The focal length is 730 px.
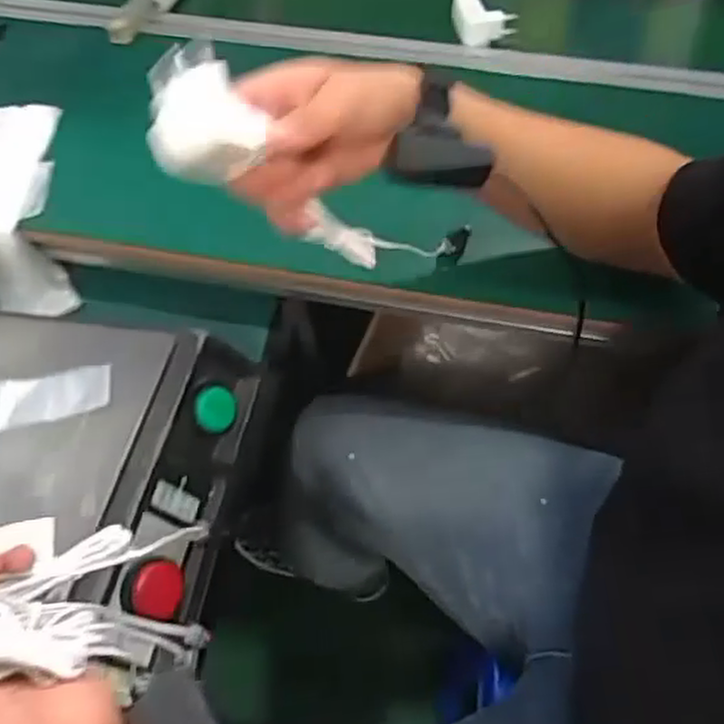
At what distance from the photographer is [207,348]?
602mm

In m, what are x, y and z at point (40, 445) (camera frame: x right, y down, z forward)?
(-0.226, 0.057, 0.549)

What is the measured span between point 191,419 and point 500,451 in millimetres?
284

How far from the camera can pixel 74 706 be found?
14.50 inches

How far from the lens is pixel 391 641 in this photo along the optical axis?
1.15m

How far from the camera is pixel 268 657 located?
1097mm

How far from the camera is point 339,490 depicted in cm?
74.1

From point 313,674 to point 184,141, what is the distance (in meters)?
0.91

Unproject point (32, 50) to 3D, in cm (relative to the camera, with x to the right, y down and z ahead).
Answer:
(-37.5, -35.7, 83.3)

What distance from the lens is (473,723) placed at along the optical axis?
61.9 cm

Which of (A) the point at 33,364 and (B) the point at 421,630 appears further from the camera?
(B) the point at 421,630

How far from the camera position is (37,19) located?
836mm

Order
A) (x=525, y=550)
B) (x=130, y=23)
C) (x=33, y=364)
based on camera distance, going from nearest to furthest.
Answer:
(x=33, y=364) → (x=525, y=550) → (x=130, y=23)

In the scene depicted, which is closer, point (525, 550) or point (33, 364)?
point (33, 364)

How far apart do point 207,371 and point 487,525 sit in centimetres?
27.7

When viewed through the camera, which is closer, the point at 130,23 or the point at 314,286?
the point at 314,286

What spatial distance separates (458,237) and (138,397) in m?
0.28

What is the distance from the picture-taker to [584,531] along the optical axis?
0.64m

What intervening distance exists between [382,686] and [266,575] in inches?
9.22

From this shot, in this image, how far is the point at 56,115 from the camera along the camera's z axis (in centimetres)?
73.8

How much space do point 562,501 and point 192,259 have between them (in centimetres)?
38.6

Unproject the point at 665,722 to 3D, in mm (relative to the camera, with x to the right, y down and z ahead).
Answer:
(104, 122, 254)

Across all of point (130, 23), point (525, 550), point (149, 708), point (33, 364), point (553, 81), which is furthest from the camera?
point (130, 23)
